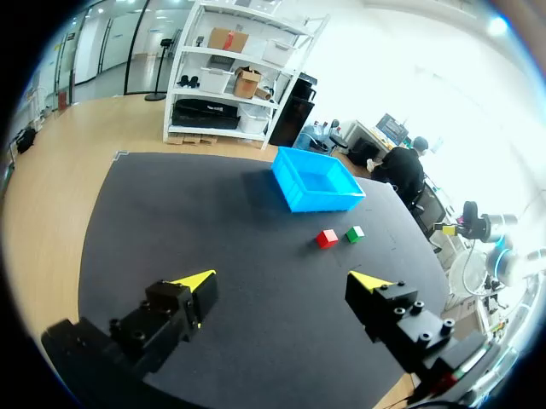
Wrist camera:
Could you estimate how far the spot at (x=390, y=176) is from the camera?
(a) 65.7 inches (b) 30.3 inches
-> a
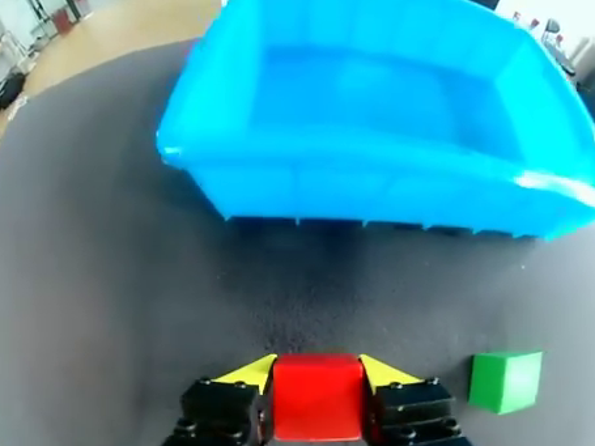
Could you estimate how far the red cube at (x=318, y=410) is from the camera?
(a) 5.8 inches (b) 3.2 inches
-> b
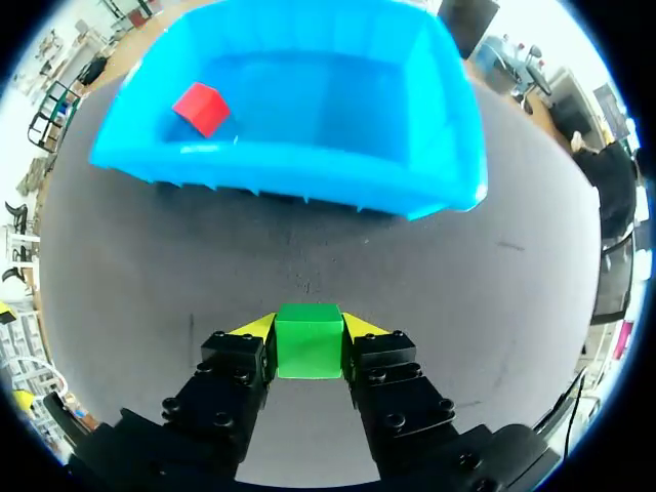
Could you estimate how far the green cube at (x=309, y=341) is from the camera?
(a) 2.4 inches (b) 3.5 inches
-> b
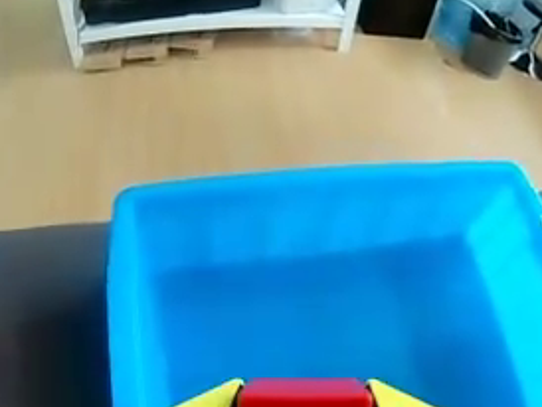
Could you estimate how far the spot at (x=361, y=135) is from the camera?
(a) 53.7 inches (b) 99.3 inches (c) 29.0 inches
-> a
